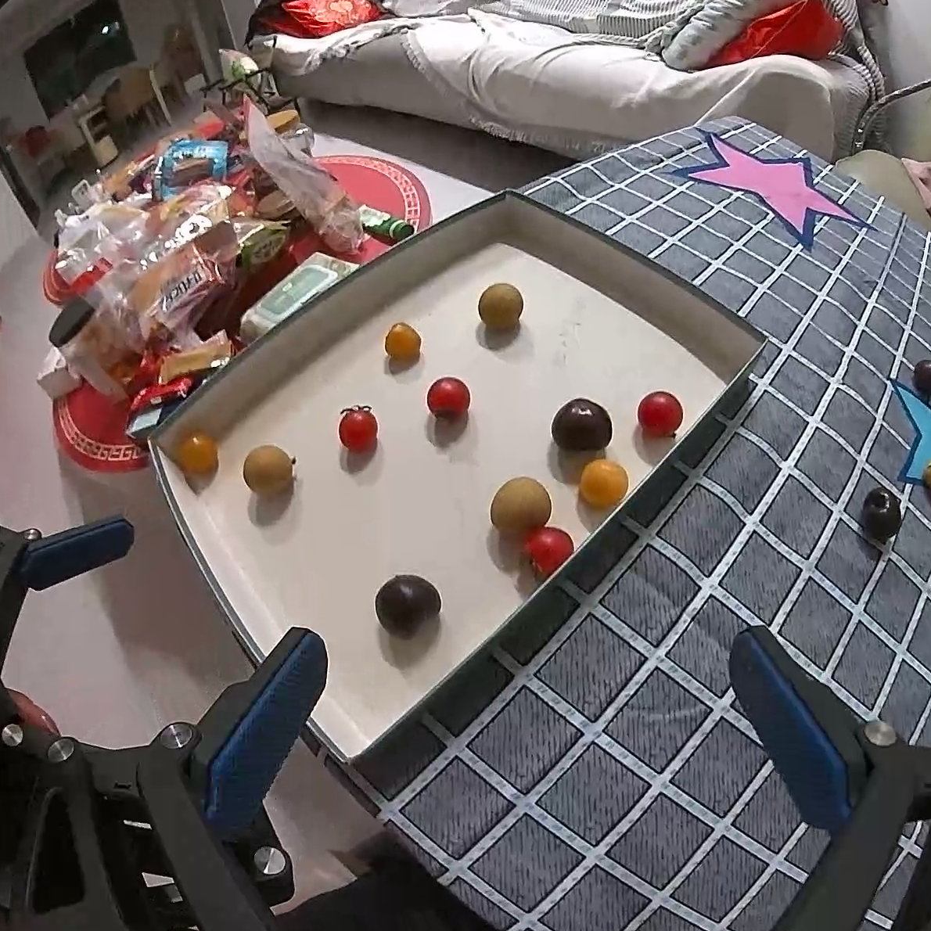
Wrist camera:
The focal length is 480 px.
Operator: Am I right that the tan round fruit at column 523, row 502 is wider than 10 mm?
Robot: yes
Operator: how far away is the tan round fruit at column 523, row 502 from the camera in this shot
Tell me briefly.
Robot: The tan round fruit at column 523, row 502 sits about 206 mm away.
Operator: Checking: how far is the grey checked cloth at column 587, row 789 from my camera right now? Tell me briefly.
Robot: Approximately 176 mm.
